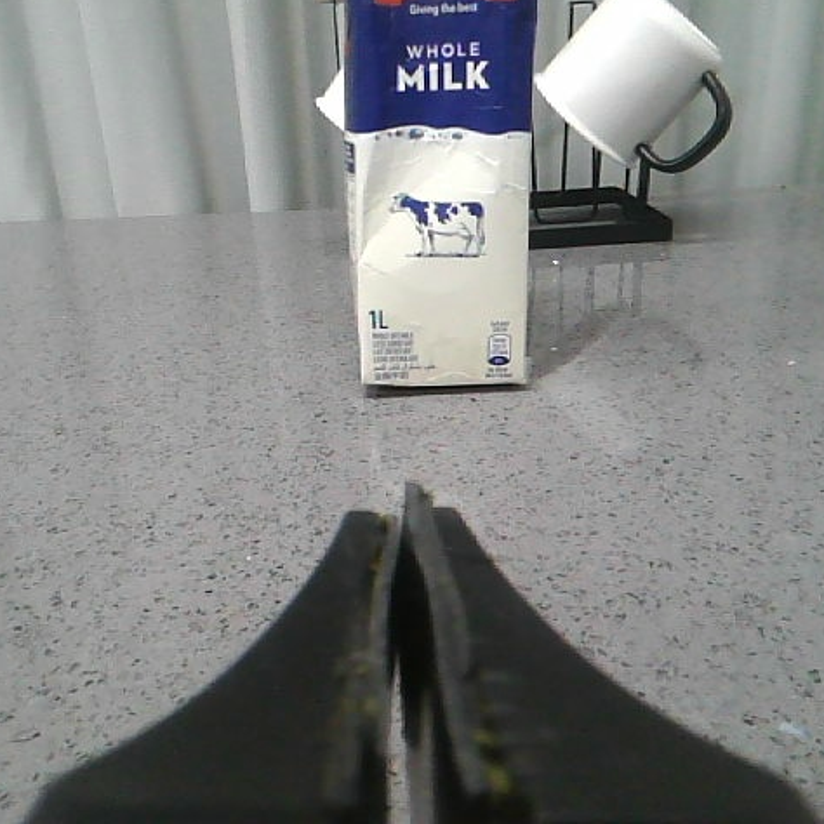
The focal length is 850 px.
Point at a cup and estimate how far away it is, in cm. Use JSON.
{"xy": [637, 59], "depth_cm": 52.6}
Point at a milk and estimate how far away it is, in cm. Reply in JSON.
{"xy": [437, 59], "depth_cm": 32.9}
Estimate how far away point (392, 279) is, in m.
0.358
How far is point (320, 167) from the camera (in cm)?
77.1
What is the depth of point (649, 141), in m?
0.567
